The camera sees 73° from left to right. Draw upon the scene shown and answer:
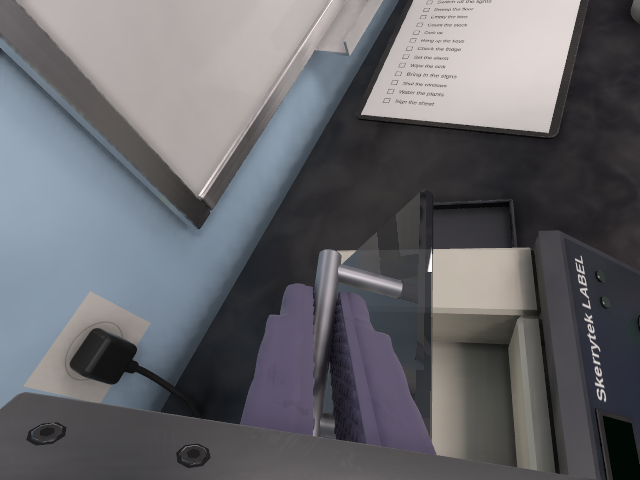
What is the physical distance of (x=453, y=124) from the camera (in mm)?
486

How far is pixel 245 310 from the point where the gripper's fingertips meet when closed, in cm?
28.0

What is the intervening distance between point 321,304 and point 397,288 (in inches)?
1.46

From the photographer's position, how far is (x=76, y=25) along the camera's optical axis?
0.262 meters

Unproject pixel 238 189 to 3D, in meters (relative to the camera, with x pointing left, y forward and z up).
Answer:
(0.086, 0.457, 0.054)

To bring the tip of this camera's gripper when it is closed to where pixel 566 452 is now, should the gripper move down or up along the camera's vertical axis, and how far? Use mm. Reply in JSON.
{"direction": "down", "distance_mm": 77}

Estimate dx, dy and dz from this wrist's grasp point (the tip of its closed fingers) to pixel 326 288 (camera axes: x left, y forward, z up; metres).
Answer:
(-0.002, -0.009, 0.012)

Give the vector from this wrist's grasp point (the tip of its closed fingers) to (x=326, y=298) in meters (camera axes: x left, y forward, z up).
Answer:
(-0.002, -0.010, 0.008)

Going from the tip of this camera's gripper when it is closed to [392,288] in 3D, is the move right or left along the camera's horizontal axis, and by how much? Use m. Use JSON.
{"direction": "right", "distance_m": 0.031}

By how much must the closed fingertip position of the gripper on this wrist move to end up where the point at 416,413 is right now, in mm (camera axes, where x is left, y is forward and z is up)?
(-23, -81, -9)

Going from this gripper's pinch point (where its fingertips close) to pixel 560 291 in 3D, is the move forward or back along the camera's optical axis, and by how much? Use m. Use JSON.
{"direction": "forward", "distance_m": 0.077}

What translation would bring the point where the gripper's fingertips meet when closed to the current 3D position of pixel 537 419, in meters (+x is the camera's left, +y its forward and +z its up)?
(-0.125, 0.066, -0.072)

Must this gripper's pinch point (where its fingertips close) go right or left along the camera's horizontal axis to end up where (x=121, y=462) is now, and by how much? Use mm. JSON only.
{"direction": "left", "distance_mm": 27}

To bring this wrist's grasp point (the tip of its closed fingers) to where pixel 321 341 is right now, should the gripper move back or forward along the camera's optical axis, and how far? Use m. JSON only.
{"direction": "back", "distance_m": 0.019}

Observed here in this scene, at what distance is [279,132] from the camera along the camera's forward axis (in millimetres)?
492

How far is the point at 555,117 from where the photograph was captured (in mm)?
453

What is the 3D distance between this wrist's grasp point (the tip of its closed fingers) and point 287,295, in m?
0.025

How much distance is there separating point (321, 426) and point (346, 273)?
60 mm

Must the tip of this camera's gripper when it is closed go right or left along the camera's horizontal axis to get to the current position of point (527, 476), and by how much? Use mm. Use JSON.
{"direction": "right", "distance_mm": 34}
